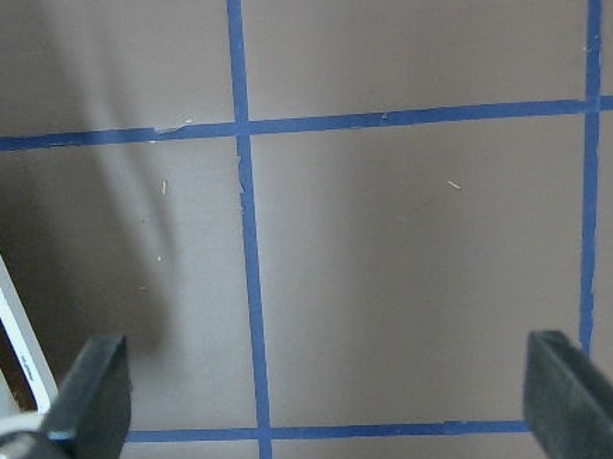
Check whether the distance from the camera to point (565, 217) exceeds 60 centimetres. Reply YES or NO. NO.
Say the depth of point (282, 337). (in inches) About 19.5 inches from the camera.
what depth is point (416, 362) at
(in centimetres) Roughly 49.7 centimetres from the viewpoint.
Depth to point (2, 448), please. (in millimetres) Its depth is about 99 millimetres.
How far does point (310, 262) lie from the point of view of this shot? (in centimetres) I'd say 48.0 centimetres.
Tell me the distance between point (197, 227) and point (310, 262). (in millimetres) ~86 millimetres
